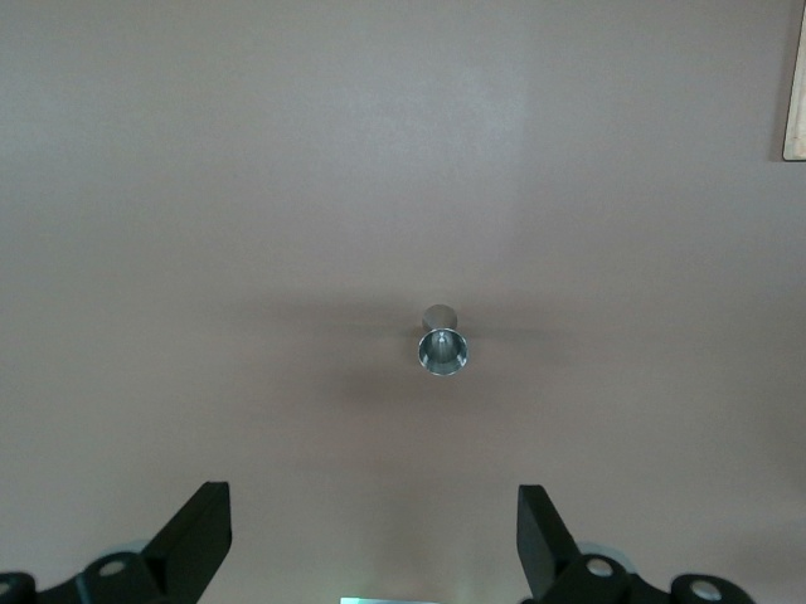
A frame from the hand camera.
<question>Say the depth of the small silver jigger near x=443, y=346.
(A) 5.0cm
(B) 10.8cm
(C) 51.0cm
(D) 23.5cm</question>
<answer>(C) 51.0cm</answer>
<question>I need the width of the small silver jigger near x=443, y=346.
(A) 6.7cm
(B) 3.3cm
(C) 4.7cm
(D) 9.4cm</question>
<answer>(C) 4.7cm</answer>
